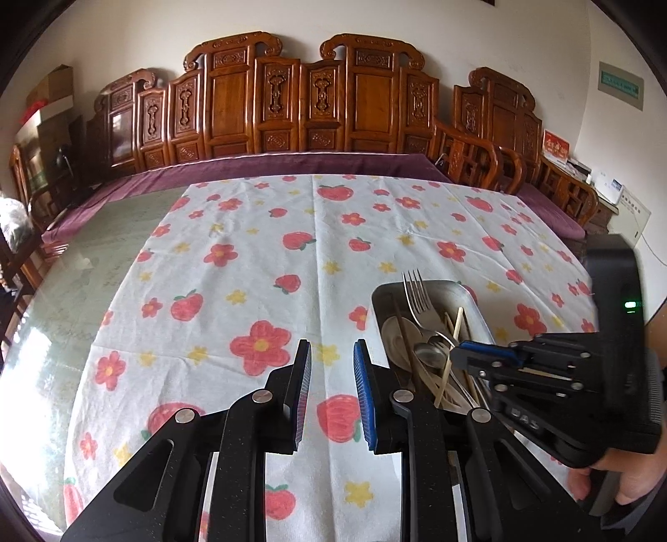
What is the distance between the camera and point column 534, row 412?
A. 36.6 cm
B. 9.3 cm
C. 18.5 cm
B
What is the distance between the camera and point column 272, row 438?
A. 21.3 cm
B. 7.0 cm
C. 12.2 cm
B
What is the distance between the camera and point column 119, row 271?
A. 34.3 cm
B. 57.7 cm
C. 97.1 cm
A
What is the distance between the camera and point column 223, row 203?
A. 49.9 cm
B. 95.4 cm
A
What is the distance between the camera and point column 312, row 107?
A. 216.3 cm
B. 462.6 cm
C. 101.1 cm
C
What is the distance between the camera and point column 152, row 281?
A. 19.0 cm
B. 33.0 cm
B
